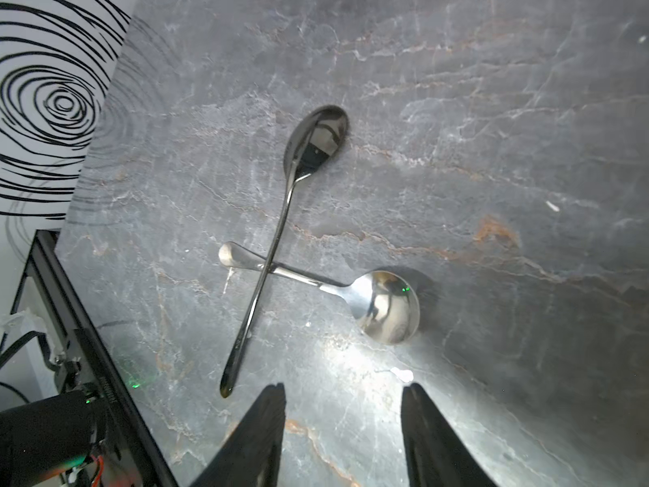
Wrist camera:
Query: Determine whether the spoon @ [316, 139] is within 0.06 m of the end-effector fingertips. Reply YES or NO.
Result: NO
